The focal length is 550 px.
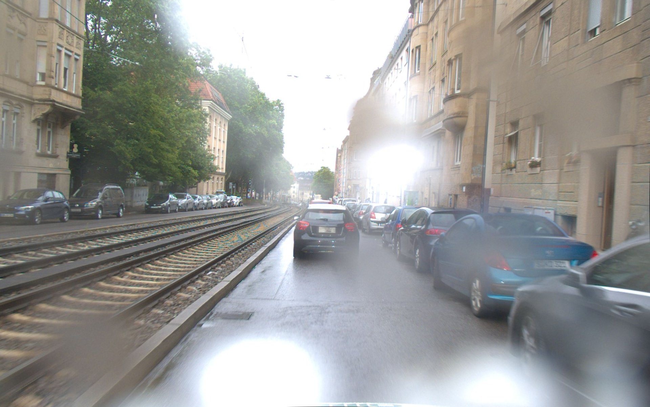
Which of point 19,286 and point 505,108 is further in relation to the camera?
point 505,108

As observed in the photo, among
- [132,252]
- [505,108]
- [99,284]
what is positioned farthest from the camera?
[505,108]

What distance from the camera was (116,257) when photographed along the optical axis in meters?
11.9

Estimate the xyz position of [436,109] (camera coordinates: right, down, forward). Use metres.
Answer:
(6.54, -5.35, 33.66)

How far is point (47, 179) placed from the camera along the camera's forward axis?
32.2 meters

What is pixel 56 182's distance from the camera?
33417mm

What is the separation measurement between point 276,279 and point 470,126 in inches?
685

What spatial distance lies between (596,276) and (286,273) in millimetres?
8400

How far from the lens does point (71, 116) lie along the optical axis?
33749 millimetres

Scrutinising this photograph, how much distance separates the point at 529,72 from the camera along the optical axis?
18.6 meters

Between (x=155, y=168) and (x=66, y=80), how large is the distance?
8.46 m

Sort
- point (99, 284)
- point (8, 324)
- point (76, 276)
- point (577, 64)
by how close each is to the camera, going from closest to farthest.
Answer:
1. point (8, 324)
2. point (99, 284)
3. point (76, 276)
4. point (577, 64)

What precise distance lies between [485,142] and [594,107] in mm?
11224

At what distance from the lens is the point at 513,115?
19.8 meters

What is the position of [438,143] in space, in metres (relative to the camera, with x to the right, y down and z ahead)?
(6.50, -3.21, 32.86)

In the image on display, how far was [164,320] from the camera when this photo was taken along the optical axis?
6826 millimetres

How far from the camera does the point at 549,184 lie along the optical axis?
16340 mm

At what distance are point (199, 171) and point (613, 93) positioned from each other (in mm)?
55300

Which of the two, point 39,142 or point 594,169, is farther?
point 39,142

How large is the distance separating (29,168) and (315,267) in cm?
2393

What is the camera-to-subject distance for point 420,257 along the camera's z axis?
41.2 ft

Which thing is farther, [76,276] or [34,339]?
[76,276]

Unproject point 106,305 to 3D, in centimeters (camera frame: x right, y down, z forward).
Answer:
(-321, 144, 785)
